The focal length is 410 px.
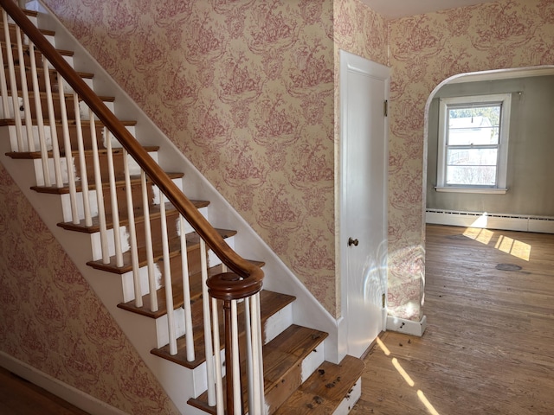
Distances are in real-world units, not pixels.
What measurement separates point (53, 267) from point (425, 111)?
2646 millimetres

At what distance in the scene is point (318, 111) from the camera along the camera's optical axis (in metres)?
2.30

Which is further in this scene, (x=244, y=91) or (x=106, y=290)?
(x=244, y=91)

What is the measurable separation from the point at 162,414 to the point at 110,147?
1.38 meters

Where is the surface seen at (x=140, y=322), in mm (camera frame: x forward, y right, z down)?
(2025, -679, 576)

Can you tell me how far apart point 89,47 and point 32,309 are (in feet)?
6.59

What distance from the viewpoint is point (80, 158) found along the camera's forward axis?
6.42 feet

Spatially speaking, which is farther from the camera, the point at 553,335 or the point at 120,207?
the point at 553,335

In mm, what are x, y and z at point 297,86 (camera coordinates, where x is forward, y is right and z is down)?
(2352, 118, -703)

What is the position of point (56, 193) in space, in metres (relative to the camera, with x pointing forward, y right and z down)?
(2.10, -1.14, -0.07)

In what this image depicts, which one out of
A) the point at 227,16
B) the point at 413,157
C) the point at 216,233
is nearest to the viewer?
the point at 216,233

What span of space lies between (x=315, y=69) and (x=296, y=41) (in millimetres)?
204

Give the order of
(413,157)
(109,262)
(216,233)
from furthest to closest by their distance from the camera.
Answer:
(413,157) > (109,262) > (216,233)

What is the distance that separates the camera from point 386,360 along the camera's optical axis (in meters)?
2.90

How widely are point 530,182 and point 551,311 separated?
11.7ft

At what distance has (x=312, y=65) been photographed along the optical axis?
2281 millimetres

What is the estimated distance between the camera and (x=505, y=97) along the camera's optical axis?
6.49 metres

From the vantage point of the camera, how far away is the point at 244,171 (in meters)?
2.63

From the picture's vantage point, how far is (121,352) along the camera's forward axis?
7.27 ft

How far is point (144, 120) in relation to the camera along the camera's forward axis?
3002 millimetres

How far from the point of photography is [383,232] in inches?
124

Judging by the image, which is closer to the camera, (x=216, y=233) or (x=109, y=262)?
(x=216, y=233)

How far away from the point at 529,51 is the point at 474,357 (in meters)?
2.08
